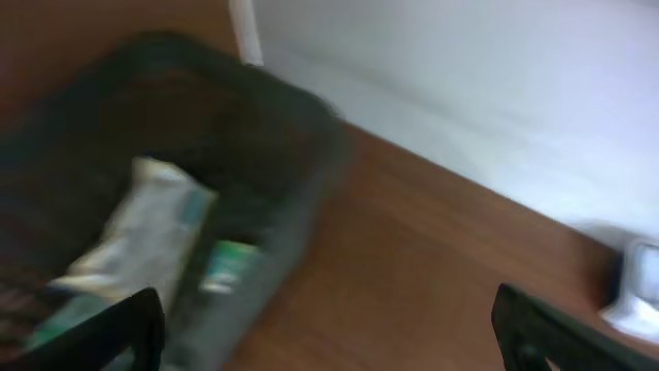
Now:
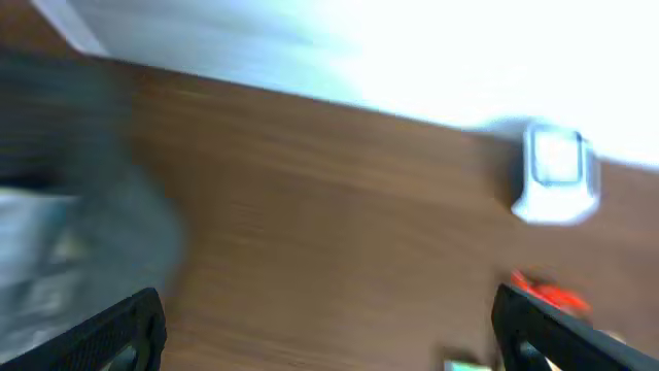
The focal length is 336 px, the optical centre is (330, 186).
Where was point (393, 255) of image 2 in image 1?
[479, 319]
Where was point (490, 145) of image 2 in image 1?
[588, 247]
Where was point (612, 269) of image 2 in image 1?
out of view
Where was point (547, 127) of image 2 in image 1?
[654, 247]
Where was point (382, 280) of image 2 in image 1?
[465, 339]
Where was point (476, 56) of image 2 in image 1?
[602, 166]
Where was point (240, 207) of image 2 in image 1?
[352, 235]
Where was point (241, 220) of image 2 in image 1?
[351, 245]
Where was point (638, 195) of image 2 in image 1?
out of view
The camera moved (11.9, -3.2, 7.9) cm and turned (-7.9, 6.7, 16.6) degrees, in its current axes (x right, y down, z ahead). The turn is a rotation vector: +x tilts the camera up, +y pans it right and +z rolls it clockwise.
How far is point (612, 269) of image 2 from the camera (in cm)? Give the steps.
In image 1: out of view, so can't triangulate
Depth by eye ≈ 49.1 cm
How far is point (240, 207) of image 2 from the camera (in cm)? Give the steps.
In image 1: (352, 235)
Lens distortion: small
With the camera's turn undone = (352, 235) rotated by (7.9, -6.7, -16.6) degrees = (319, 186)
Parallax in x = 319 − 240 = 79 px
Pixels from centre = 319 − 330 = -11 px
Depth = (focal length × move right − pixels from centre × move ahead) / parallax = (336 × 11.9 − (-11) × 7.9) / 79 = (3998.4 − (-86.9)) / 79 = 4085.3 / 79 = 51.7 cm
